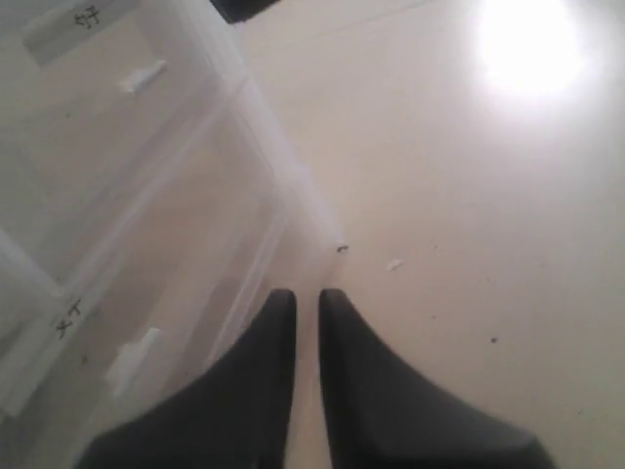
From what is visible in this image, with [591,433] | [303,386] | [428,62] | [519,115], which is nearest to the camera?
[591,433]

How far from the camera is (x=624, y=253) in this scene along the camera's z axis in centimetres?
24.9

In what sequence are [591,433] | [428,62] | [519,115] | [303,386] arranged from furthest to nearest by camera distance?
[428,62] > [519,115] > [303,386] > [591,433]

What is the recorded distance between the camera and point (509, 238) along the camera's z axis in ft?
0.949

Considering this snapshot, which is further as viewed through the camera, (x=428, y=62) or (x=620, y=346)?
(x=428, y=62)

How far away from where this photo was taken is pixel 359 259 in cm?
33.0

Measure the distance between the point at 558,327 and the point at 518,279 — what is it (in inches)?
1.42

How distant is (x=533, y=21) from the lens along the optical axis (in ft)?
1.593

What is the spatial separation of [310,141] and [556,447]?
0.359m

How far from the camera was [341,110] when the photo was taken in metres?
0.519

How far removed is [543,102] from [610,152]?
86mm

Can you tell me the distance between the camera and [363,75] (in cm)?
56.5

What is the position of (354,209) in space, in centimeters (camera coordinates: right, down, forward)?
(3.4, -0.3, 37.6)

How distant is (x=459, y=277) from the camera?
28.3 cm

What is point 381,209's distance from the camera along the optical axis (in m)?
0.362

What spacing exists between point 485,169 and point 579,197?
0.070 metres

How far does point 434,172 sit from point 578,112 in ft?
0.355

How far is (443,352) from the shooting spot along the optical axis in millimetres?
251

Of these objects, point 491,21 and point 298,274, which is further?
point 491,21

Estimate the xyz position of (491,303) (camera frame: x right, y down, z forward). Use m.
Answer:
(0.097, 0.049, 0.260)

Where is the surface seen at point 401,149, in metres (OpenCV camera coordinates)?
(0.078, -0.055, 0.412)

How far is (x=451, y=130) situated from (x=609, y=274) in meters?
0.189

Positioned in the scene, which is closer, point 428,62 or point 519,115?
point 519,115
